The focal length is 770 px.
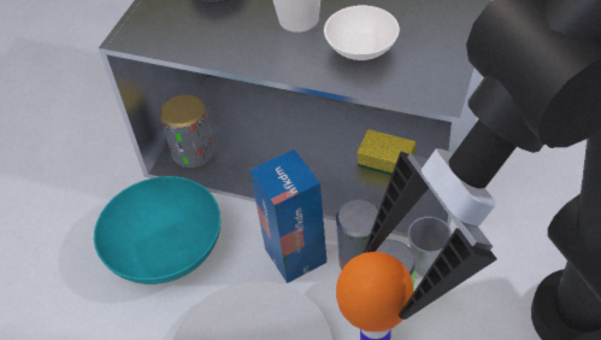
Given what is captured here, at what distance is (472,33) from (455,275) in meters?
0.218

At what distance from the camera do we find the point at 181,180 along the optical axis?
1.255 meters

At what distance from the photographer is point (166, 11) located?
1162 millimetres

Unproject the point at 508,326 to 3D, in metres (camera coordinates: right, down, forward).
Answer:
(0.302, 0.226, 1.110)

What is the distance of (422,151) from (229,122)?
1.151ft

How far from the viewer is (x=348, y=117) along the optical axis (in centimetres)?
138.4

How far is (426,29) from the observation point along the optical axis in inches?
43.14

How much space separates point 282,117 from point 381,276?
0.688 m

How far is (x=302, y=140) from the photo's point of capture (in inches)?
53.40

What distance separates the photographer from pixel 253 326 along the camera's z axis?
1.139m

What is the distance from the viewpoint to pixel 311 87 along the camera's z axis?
40.81 inches

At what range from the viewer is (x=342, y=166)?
4.302 ft

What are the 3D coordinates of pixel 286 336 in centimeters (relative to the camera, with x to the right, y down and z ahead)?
(-2.0, 24.1, 112.4)

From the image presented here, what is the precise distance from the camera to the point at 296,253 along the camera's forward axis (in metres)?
1.141

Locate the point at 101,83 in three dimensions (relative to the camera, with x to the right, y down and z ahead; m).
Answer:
(-0.382, -0.166, 1.501)
